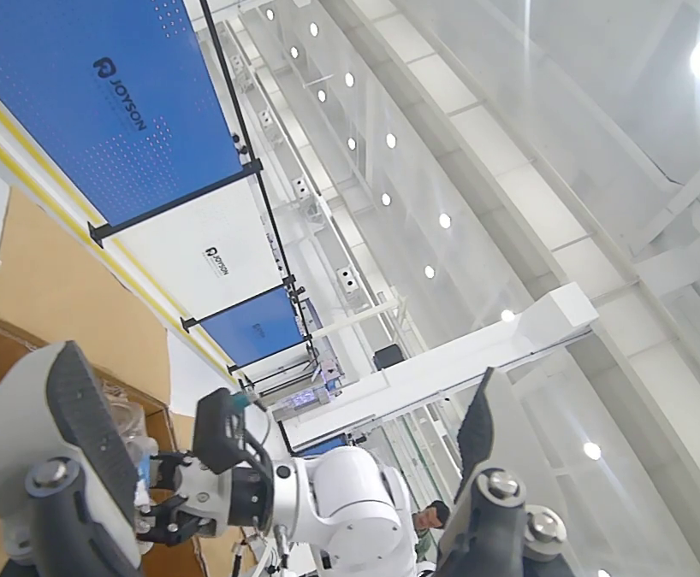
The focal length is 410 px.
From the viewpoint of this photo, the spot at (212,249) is 3.0 meters away.
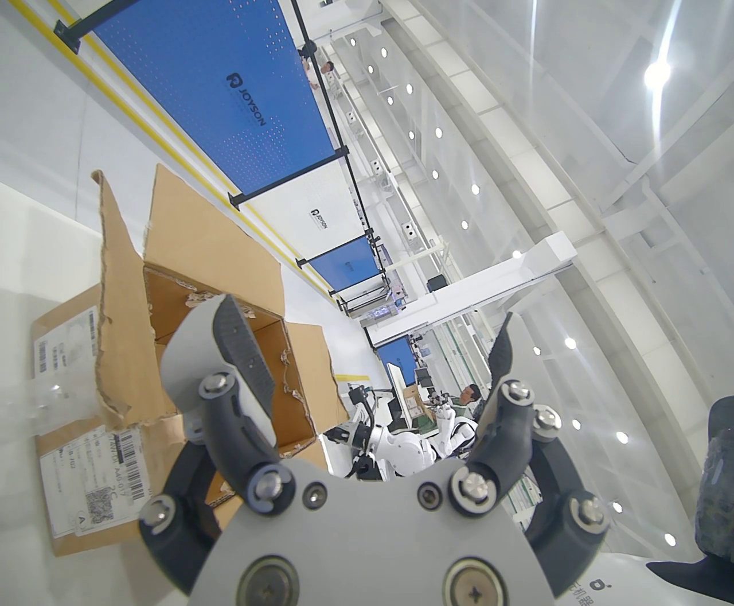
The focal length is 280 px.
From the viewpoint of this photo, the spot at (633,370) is 5.2 meters away.
